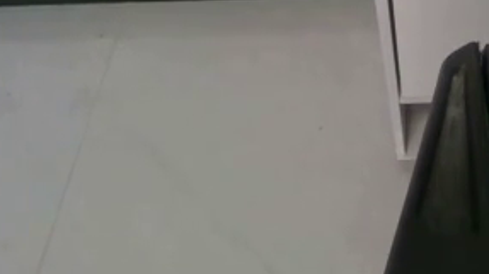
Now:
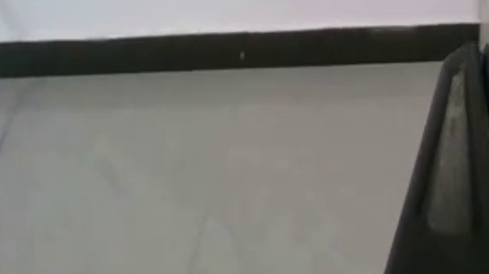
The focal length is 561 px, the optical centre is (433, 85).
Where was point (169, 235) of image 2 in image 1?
[14, 212]
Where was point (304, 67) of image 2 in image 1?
[189, 2]
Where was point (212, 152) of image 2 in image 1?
[72, 109]
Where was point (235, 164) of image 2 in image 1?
[98, 125]
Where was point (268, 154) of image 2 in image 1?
[137, 112]
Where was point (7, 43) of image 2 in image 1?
out of view
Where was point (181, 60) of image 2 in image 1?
out of view
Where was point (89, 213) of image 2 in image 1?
out of view
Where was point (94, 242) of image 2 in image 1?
out of view
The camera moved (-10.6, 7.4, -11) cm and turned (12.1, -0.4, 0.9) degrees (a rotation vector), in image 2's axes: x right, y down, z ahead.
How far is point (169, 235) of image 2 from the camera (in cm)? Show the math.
Same point in image 1: (14, 212)
Lens distortion: small
Corrected for the turn = (14, 212) rotated by (-12.1, 0.4, -0.9) degrees = (-8, 351)
Parallax in x = -8 − 169 = -177 px
Pixels from centre = -8 − 433 = -441 px
Depth = (focal length × move right − pixels from centre × move ahead) / parallax = (561 × (-10.6) − (-441) × (-11)) / (-177) = (-5946.6 − 4851) / (-177) = -10797.6 / (-177) = 61.0 cm
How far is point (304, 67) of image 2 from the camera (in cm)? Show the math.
Same point in image 1: (189, 2)
Lens distortion: small
Corrected for the turn = (189, 2) rotated by (-12.1, 0.4, -0.9) degrees = (195, 125)
Parallax in x = 195 − 304 = -109 px
Pixels from centre = 195 − 433 = -238 px
Depth = (focal length × move right − pixels from centre × move ahead) / parallax = (561 × (-10.6) − (-238) × (-11)) / (-109) = (-5946.6 − 2618) / (-109) = -8564.6 / (-109) = 78.6 cm
